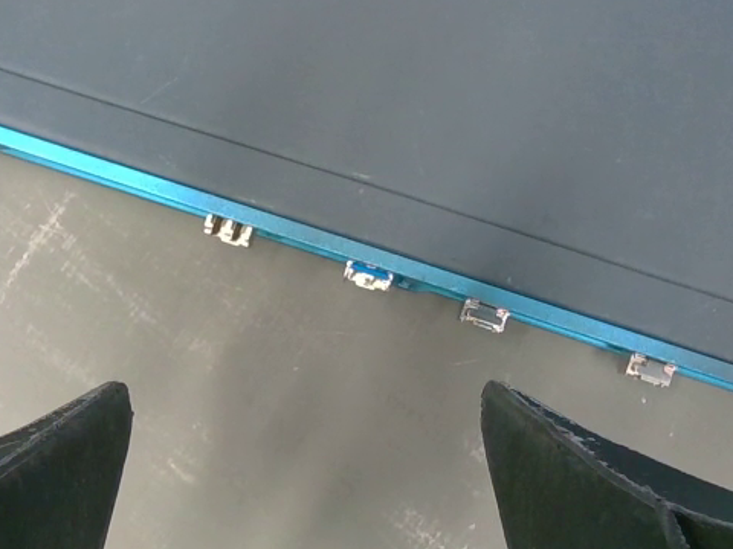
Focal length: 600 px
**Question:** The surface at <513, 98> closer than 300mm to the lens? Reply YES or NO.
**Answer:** YES

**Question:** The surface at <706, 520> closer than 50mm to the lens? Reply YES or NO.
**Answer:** NO

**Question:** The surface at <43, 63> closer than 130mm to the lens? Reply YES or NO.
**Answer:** NO

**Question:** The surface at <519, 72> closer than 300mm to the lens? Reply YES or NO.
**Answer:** YES

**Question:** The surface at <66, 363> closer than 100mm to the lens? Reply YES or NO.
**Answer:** NO

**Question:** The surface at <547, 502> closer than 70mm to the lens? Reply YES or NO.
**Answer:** NO

